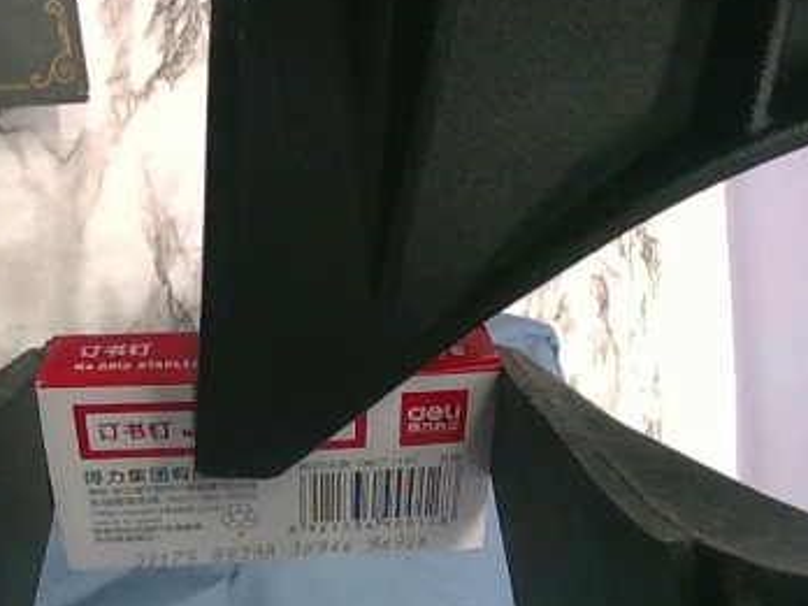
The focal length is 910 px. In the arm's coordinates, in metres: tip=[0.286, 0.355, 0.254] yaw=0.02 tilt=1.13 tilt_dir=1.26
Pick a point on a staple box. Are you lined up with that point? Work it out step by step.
Staple box: pixel (356, 509)
Spot straight below the gripper: (280, 369)
Offset right in the picture ~ 0.007 m
Offset up in the picture ~ -0.022 m
Picture right, in the arm's axes = (cos(yaw), sin(yaw)) = (cos(0.02), sin(0.02)) = (1.000, 0.020)
Picture up, in the arm's axes = (-sin(yaw), cos(yaw)) = (-0.020, 1.000)
Move = offset right * picture right + offset up * picture up = 0.007 * (1.000, 0.020) + (-0.022) * (-0.020, 1.000) = (0.007, -0.022) m
New position = tip + move = (0.286, 0.355) + (0.007, -0.022) = (0.293, 0.333) m
Length of the move = sqrt(0.007**2 + (-0.022)**2) = 0.023 m
Lined up (within 0.02 m)? 0.023 >= 0.02, so no
